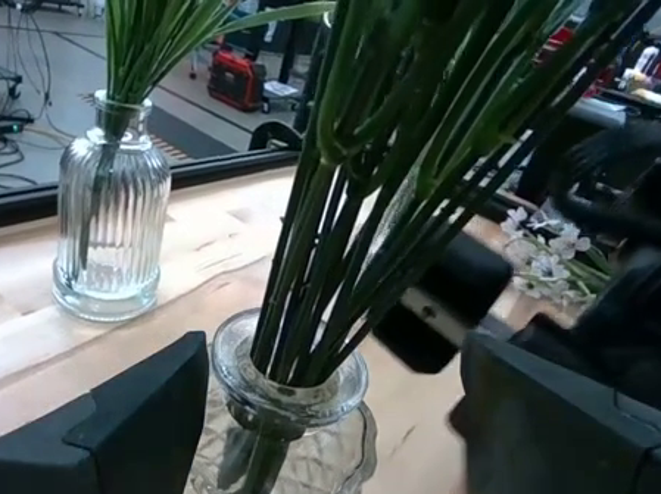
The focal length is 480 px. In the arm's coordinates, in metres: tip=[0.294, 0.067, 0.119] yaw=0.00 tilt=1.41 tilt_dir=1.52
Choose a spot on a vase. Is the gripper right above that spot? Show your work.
Vase: pixel (115, 166)
Where the gripper would land: (304, 428)
Error right in the picture ≈ -0.099 m
Error up in the picture ≈ 0.166 m
Picture right, in the arm's axes = (cos(yaw), sin(yaw)) = (cos(0.00), sin(0.00)) = (1.000, 0.000)
Picture up, in the arm's axes = (-sin(yaw), cos(yaw)) = (0.000, 1.000)
Move = error right · picture right + error up · picture up = -0.099 · (1.000, 0.000) + 0.166 · (0.000, 1.000) = (-0.099, 0.166) m
Target = tip + move = (0.294, 0.067) + (-0.099, 0.166) = (0.195, 0.233) m
Length of the move = √((-0.099)² + 0.166²) = 0.193 m
Lined up (within 0.02 m)? 0.193 ≥ 0.02, so no
